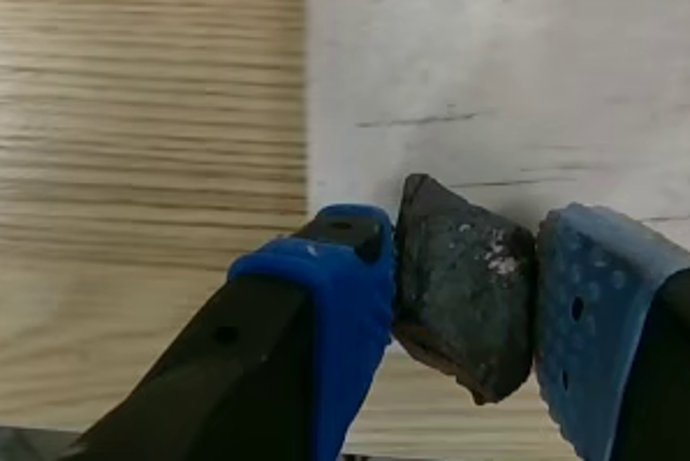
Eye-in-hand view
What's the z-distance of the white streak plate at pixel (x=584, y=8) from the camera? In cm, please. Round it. 11 centimeters
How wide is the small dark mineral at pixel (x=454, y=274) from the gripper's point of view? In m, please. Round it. 0.02 meters
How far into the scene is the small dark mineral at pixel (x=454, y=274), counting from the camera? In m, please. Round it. 0.14 meters
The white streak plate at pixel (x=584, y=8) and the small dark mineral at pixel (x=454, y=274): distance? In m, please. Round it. 0.05 meters
